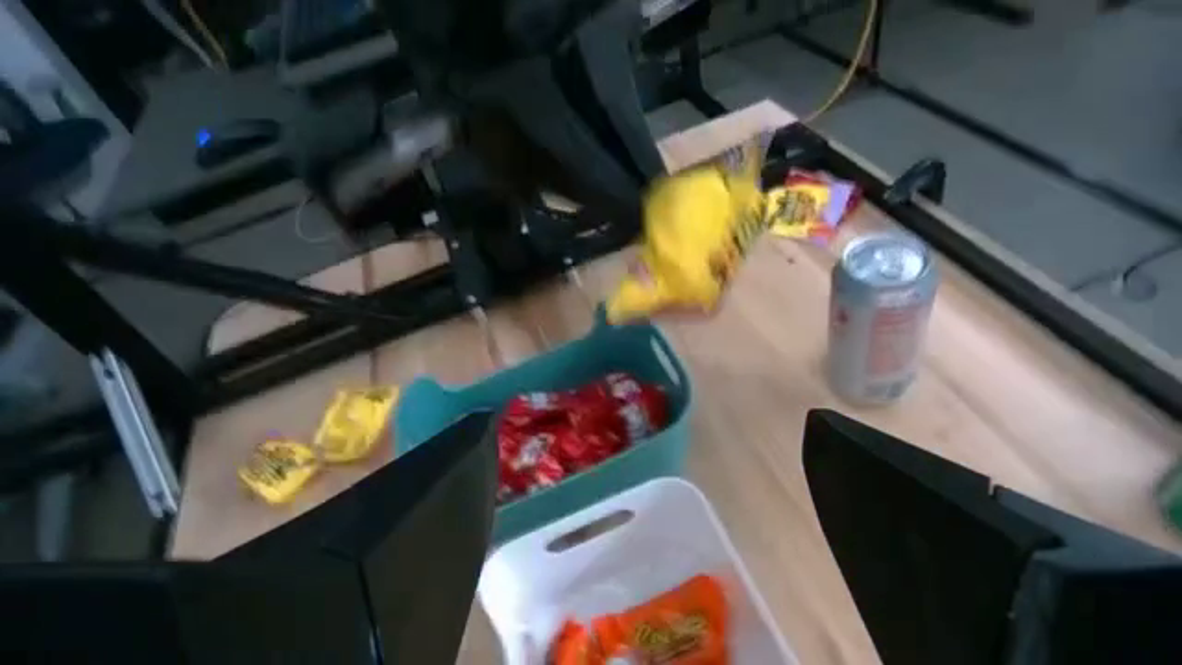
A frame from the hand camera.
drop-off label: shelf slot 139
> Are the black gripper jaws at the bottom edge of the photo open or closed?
They are open.
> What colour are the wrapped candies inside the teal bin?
Red.
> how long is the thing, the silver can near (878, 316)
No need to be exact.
13 centimetres.
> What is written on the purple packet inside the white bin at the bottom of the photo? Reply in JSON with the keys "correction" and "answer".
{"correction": "The packet in the white bin is orange, not purple.", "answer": "Reese's"}
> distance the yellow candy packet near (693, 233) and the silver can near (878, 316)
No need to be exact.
25 centimetres.
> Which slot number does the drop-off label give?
The drop-off label gives slot 139.
